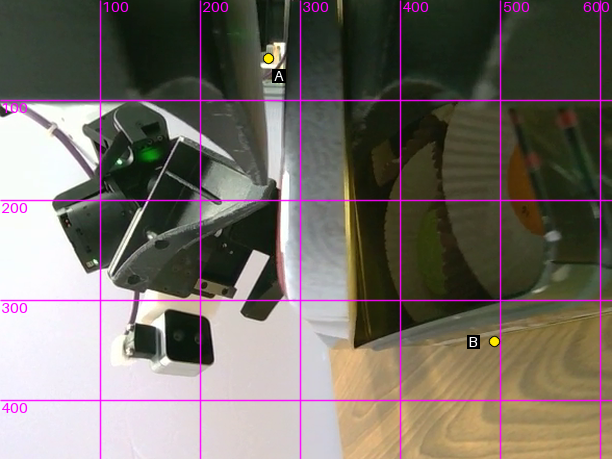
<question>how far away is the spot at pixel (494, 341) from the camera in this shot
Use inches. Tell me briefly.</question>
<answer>Roughly 7.4in.</answer>
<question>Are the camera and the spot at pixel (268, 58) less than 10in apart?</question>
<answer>No.</answer>
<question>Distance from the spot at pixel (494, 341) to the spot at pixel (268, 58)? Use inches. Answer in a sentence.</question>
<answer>I'd say 22.4in.</answer>
